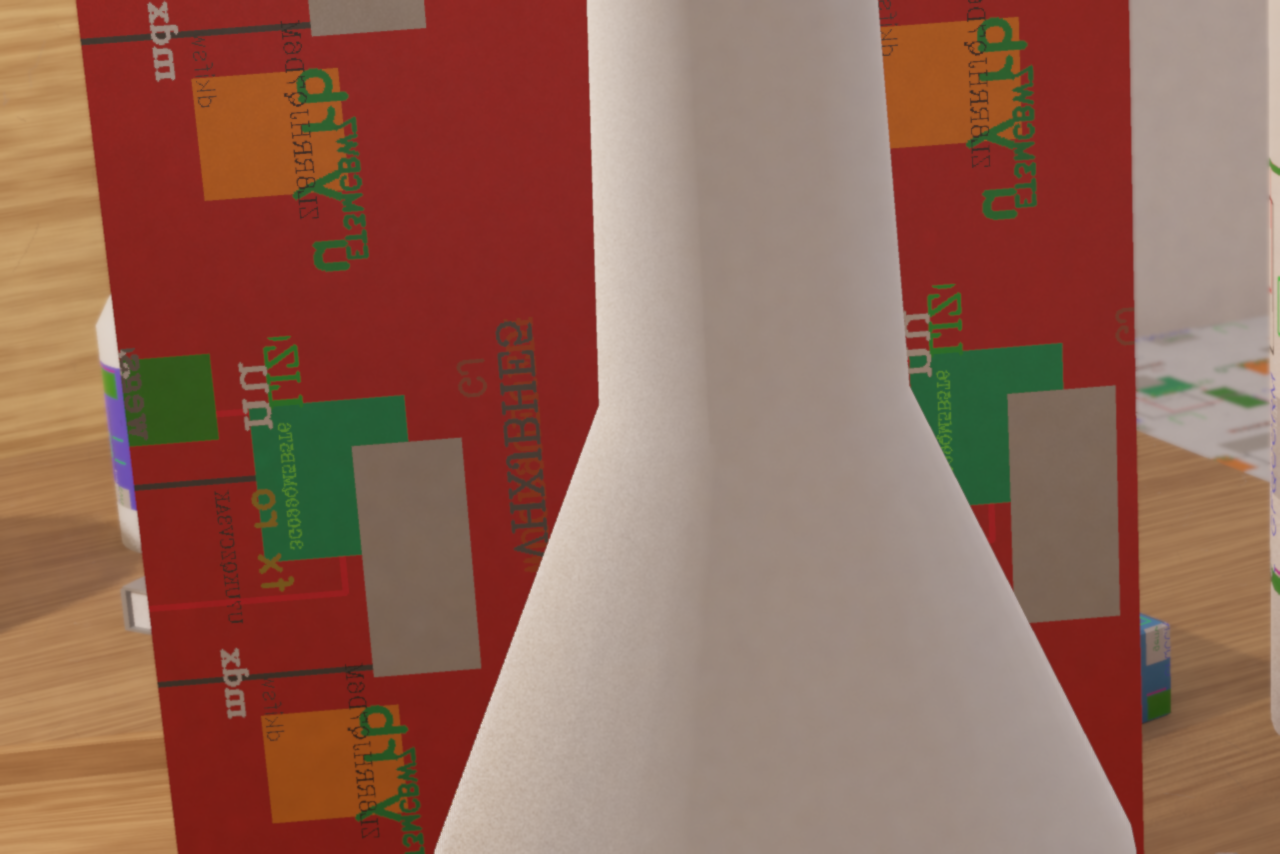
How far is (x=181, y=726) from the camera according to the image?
0.617 meters

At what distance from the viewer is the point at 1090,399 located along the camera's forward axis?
608 millimetres

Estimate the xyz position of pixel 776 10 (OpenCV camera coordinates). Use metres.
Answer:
(0.013, -0.039, 0.287)

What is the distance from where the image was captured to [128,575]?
39.06 inches

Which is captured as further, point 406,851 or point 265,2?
point 406,851

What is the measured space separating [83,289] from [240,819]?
53.4 centimetres

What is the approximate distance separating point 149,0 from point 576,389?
0.368ft

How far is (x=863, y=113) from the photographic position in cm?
29.5

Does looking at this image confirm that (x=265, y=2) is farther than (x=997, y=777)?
Yes

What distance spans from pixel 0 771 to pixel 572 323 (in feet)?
0.981

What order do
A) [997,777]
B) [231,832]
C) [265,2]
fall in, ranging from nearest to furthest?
[997,777] → [265,2] → [231,832]

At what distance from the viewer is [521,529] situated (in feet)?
1.998

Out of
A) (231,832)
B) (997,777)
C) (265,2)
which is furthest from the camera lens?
(231,832)

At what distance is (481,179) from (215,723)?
0.411ft

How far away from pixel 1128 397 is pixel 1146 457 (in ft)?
1.441

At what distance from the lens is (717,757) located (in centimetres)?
29.4

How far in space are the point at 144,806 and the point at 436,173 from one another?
0.280 m

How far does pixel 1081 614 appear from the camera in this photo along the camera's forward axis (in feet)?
2.040

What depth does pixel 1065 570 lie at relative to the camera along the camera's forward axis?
24.36 inches

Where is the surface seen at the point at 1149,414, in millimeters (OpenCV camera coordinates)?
(571, -14, 3397)

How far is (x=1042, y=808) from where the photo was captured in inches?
11.98

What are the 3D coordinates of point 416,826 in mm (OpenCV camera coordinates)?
(-46, 83, 626)

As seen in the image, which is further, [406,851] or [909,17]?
[406,851]
